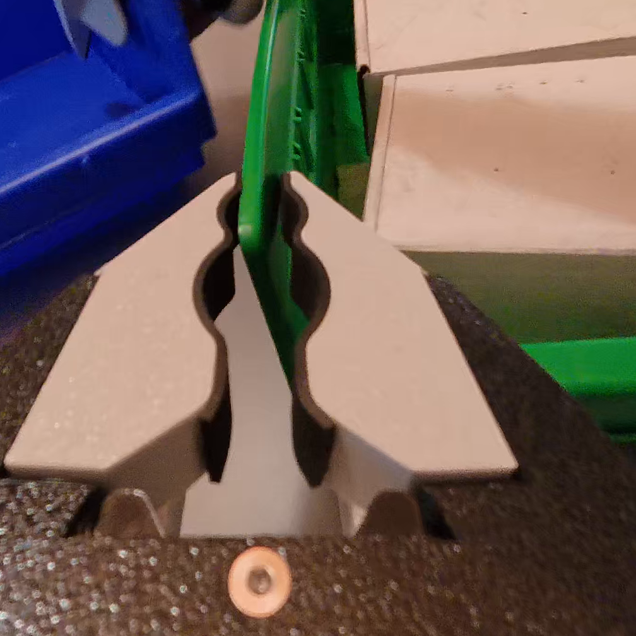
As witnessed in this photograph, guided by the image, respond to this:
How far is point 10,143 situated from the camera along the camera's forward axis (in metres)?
0.32

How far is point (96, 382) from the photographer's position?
0.246 ft

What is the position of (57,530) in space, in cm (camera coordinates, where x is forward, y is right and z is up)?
(6.0, -3.0, -2.3)

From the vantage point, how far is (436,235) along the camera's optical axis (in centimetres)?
16.4

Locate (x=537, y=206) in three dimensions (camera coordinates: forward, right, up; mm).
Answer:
(165, 68, 37)

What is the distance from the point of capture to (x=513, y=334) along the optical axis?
184 mm

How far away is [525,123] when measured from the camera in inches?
7.39

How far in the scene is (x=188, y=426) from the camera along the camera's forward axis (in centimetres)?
7.1

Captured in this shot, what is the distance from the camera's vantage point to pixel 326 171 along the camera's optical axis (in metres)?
0.24

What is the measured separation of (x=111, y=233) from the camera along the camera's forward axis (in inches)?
10.73

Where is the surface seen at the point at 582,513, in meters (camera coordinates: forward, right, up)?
(0.068, 0.030, -0.022)

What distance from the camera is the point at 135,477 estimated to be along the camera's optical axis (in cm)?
6.7
